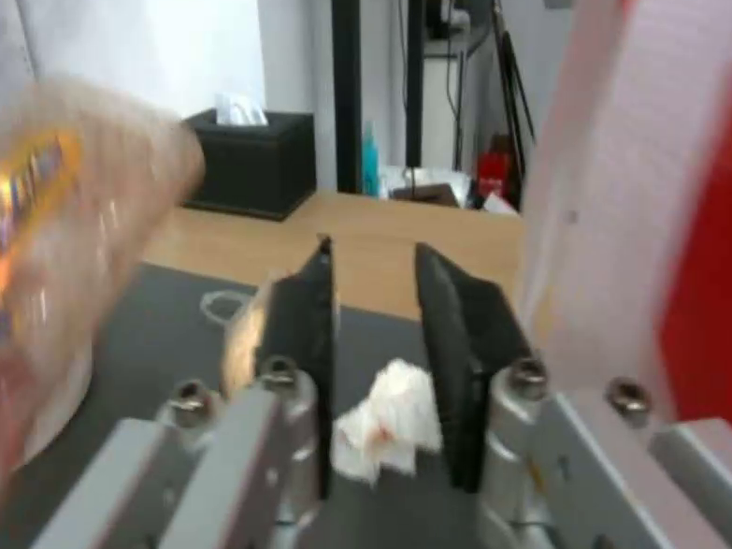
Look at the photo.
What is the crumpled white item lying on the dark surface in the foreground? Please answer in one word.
Tissue
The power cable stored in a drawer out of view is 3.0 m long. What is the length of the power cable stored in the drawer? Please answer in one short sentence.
The power cable is 3.0 m long.
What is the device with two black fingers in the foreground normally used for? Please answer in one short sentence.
It is normally used for grasping and holding objects.
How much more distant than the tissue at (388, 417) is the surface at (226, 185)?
37.1 cm
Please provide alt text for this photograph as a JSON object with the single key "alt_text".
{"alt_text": "A two-fingered gripper above a dark surface with a crumpled white tissue, with a black tissue box in the background."}
